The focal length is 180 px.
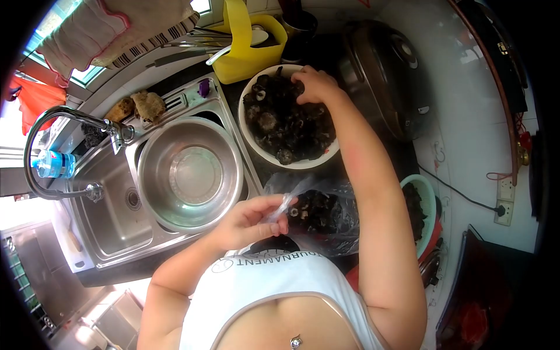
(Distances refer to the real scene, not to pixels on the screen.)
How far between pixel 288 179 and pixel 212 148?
26.8cm

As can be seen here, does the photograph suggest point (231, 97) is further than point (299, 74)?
Yes

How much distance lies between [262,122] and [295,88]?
121 mm

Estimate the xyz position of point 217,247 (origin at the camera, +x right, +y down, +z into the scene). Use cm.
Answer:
(-7.8, 10.5, 24.4)

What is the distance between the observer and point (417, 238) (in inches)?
16.13

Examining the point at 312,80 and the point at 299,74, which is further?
the point at 299,74

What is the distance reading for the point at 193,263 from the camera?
0.255 metres

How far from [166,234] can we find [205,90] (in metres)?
0.432

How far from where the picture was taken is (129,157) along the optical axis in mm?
436

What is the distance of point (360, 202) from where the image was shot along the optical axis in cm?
26.2

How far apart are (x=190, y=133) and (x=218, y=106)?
11.9 centimetres

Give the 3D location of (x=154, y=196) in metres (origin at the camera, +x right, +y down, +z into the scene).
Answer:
(-0.352, 0.061, 0.464)

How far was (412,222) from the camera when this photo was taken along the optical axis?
0.403 m

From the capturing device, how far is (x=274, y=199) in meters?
0.242

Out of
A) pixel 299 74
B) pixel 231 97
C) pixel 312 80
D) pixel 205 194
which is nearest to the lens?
pixel 312 80

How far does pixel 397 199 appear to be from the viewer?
0.212 meters

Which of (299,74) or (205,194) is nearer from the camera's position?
(299,74)

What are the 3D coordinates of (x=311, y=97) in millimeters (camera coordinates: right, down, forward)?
(84, -161, 333)

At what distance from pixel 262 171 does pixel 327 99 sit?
0.851 ft

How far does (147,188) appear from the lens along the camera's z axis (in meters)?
0.449

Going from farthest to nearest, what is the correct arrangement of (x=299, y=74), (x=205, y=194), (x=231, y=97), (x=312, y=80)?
(x=205, y=194) → (x=231, y=97) → (x=299, y=74) → (x=312, y=80)

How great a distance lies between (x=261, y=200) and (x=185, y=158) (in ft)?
1.344

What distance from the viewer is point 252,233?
22.6 cm
